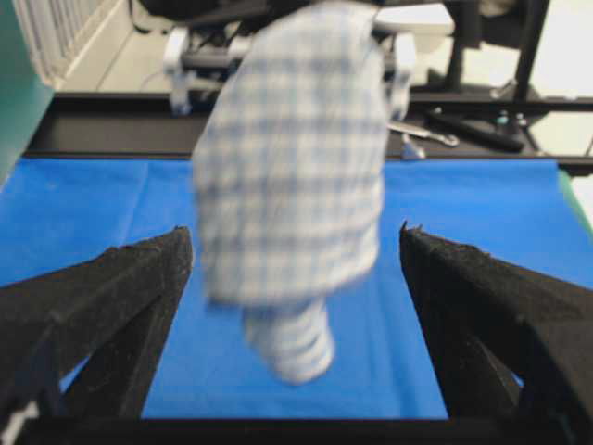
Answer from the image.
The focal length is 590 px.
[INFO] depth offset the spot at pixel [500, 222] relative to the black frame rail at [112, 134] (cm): -16.5
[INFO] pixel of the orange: Orange not found
